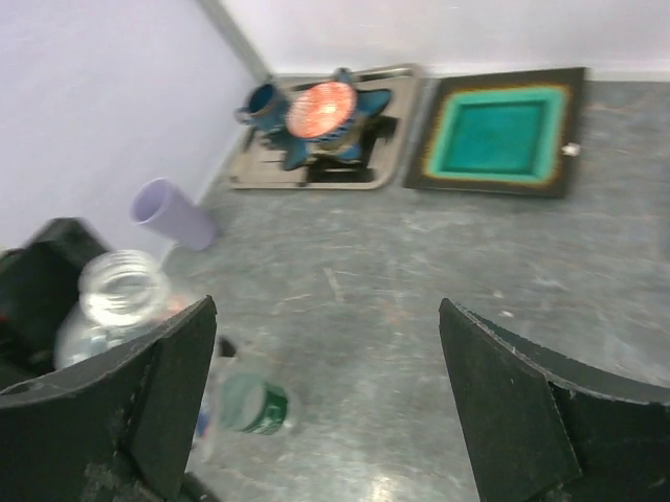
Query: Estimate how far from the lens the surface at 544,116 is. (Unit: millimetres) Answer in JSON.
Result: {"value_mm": 541}
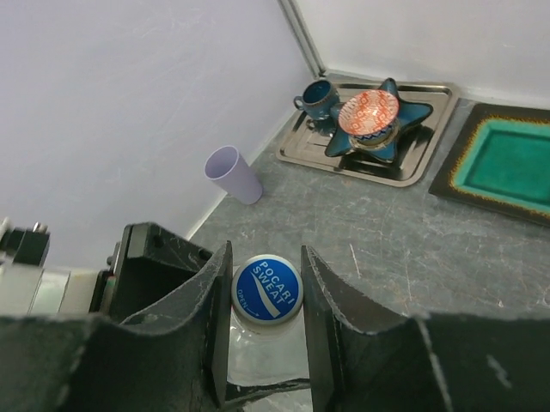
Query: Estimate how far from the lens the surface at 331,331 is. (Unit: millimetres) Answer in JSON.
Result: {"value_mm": 76}
